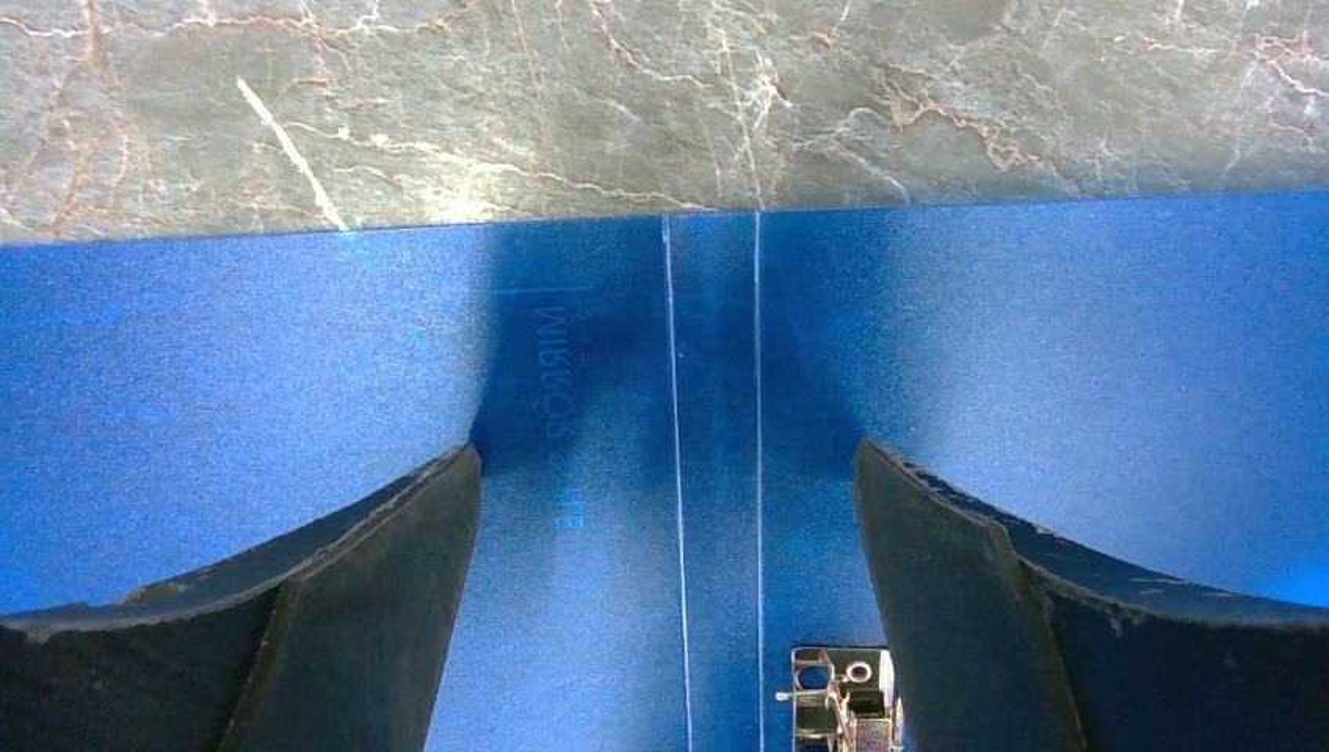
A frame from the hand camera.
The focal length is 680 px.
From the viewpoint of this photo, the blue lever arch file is 14.5 cm away.
